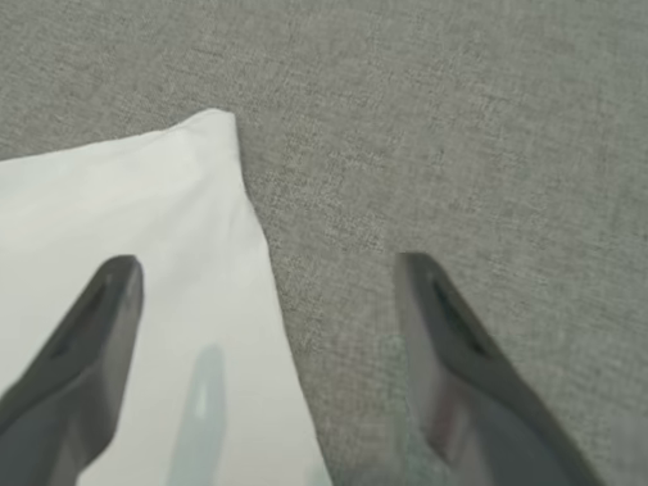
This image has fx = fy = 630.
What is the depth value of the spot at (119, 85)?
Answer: 19.5 centimetres
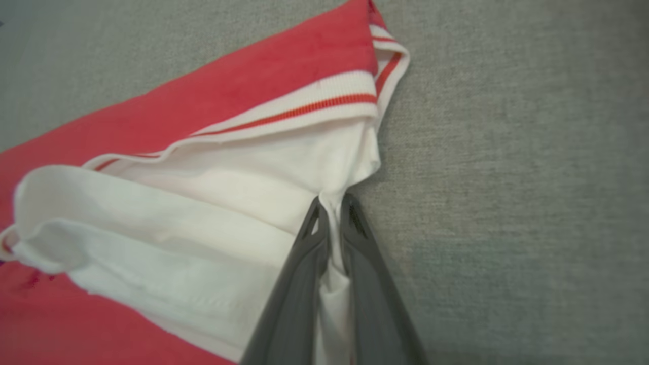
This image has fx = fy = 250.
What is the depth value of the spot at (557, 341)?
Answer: 7.2 centimetres
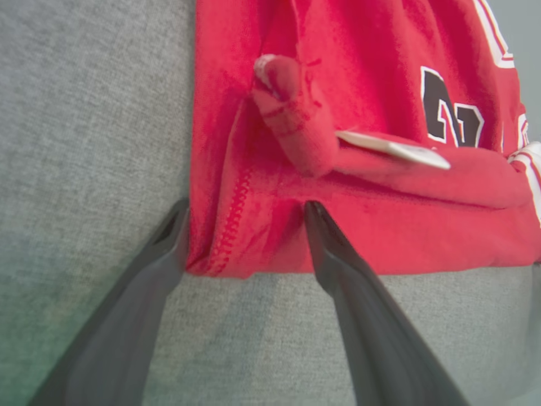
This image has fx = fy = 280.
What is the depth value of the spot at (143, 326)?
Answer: 6.3 centimetres
